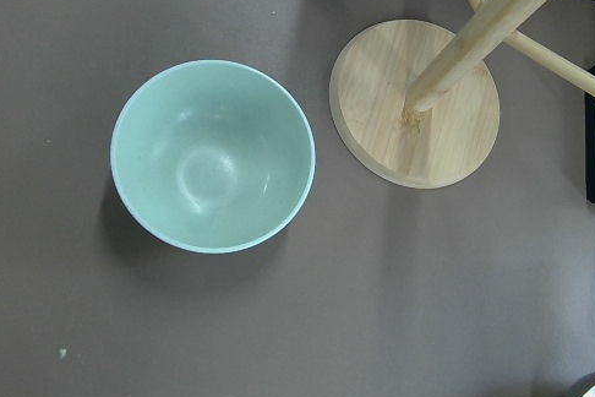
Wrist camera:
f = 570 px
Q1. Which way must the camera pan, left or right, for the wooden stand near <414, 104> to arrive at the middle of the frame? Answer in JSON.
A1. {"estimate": "right"}

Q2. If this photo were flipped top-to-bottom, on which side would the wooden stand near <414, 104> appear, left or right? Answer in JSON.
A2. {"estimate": "right"}

